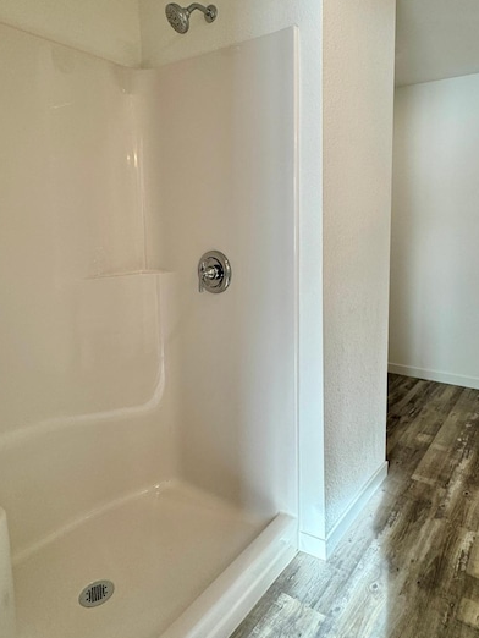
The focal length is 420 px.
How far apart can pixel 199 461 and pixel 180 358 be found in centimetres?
46

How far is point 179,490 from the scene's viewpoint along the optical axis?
1998 mm

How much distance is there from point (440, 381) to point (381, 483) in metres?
1.47

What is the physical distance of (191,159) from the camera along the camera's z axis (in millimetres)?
1656

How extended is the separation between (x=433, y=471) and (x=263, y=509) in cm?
93

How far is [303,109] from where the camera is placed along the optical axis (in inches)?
50.8

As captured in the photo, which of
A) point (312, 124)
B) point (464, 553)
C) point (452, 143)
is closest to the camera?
point (312, 124)

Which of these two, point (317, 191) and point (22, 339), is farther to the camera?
point (22, 339)

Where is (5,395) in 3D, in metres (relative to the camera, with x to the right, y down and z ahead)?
(-0.77, 0.24, 1.58)

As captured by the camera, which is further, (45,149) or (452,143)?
(452,143)

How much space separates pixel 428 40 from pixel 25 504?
2.92m

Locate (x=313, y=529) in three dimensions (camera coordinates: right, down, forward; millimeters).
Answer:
(290, 769, 1604)

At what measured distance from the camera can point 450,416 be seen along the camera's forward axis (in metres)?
2.59

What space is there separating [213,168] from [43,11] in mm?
796

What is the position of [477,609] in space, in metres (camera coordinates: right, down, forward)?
(0.77, 0.92, 1.33)

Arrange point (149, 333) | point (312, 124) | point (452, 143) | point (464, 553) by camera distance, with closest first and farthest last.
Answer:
point (312, 124) → point (464, 553) → point (149, 333) → point (452, 143)

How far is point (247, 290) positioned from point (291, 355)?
0.30 meters

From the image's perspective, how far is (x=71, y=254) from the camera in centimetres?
169

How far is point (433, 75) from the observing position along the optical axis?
260 centimetres

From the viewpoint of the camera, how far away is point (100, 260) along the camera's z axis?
1.79 metres

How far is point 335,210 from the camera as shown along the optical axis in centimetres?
139

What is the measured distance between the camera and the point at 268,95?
4.45ft
